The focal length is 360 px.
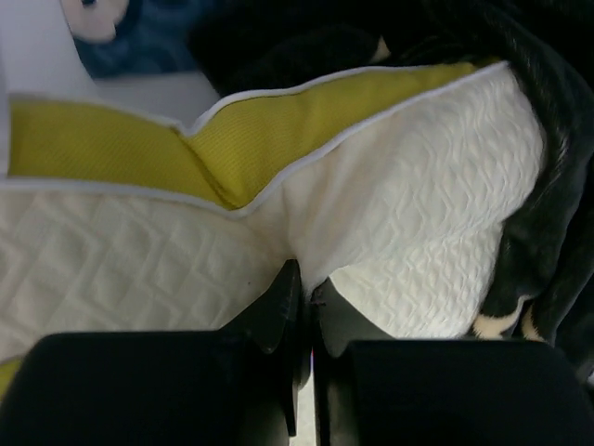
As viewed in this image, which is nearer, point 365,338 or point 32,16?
point 365,338

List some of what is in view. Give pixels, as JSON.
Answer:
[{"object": "yellow edge band", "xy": [243, 160]}]

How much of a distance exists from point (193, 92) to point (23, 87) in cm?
10.4

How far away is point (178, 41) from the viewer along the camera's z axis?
0.242m

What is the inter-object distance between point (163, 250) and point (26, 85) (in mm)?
192

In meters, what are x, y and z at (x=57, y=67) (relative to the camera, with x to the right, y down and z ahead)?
(-0.156, -0.100, 0.229)

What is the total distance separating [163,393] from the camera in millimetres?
31

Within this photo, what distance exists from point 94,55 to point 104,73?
0.038 feet

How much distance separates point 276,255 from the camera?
14.0 centimetres

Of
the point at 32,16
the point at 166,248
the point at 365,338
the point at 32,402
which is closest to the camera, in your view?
the point at 32,402

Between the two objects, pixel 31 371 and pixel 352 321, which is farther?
pixel 352 321

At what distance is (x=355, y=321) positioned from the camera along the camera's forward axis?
86 mm

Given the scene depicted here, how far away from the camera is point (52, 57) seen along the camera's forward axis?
0.227 m

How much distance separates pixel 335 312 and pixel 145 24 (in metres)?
0.233

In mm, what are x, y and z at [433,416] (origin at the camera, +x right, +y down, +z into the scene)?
(11, 16, 29)

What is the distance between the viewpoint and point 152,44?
237 mm

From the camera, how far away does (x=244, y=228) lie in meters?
0.137

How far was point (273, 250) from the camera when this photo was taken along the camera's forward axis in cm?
14.0
